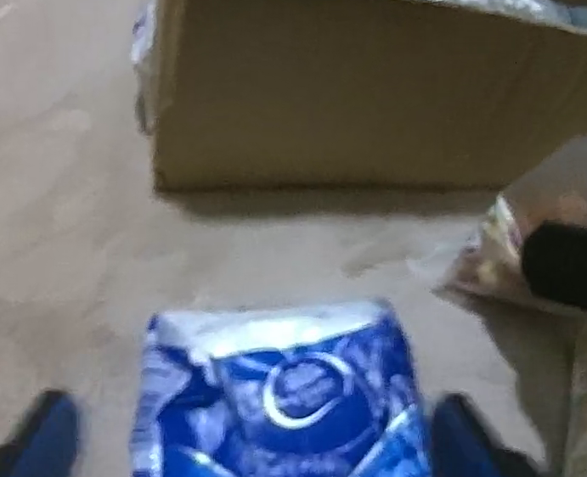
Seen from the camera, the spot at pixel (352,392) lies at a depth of 10 cm.
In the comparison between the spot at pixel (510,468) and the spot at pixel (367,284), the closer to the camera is the spot at pixel (510,468).
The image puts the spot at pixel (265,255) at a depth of 14 cm.
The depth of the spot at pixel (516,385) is 13 cm.
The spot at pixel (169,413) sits 9 cm from the camera.
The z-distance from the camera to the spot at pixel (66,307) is 12 cm.
